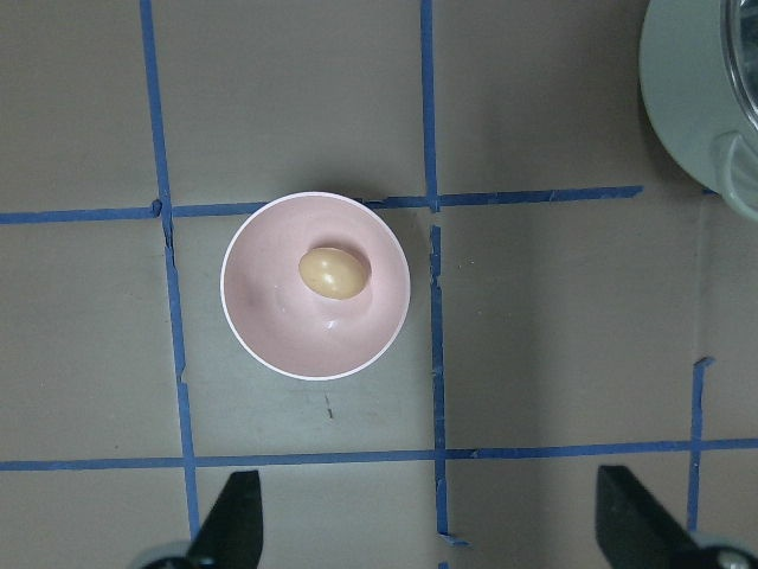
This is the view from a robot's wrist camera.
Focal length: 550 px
If the end effector should aim straight at the egg, what in-plane move is needed (meters)? Just the number. Use signs: + is right and down. (-0.054, -0.037)
What's the z-distance of the egg from the camera (meters)? Just the number. 0.459
